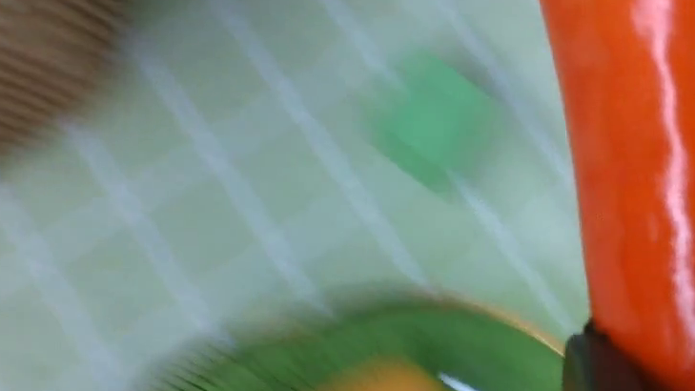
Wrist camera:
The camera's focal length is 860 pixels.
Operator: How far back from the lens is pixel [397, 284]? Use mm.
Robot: 334 millimeters
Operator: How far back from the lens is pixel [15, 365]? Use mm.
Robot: 323 millimeters
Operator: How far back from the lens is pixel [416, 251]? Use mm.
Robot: 338 millimeters
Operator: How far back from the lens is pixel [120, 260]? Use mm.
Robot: 335 millimeters
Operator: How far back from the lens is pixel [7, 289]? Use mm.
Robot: 330 millimeters
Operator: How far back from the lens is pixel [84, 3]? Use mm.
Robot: 327 millimeters
